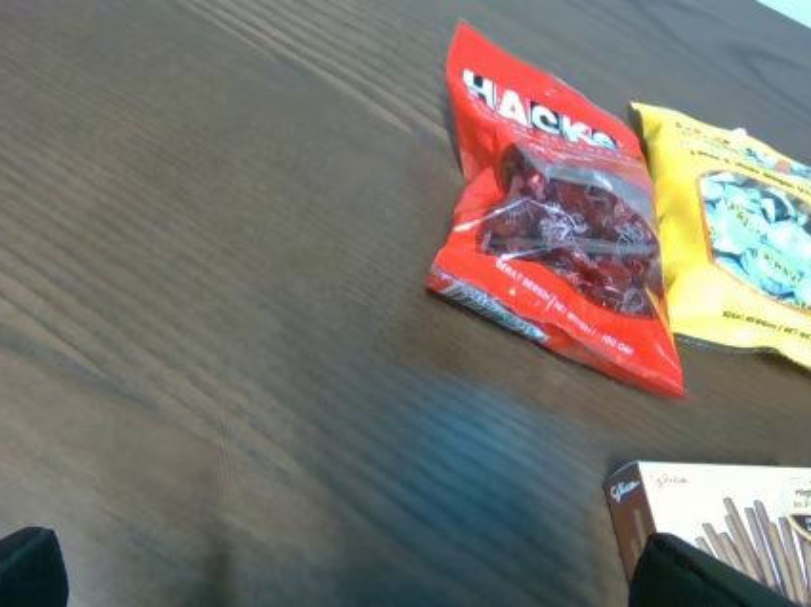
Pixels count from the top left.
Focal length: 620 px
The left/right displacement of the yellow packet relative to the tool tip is 7 inches right.
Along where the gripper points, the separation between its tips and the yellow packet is 7 inches.
